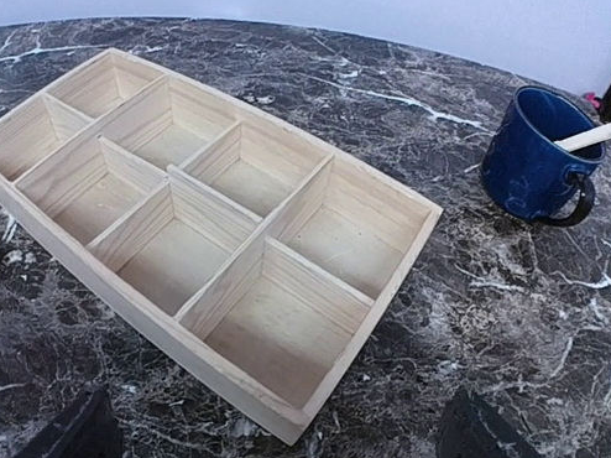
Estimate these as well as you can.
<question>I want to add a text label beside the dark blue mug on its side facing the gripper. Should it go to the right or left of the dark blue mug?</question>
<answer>left</answer>
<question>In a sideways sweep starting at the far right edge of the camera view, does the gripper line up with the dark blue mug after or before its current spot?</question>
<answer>before</answer>
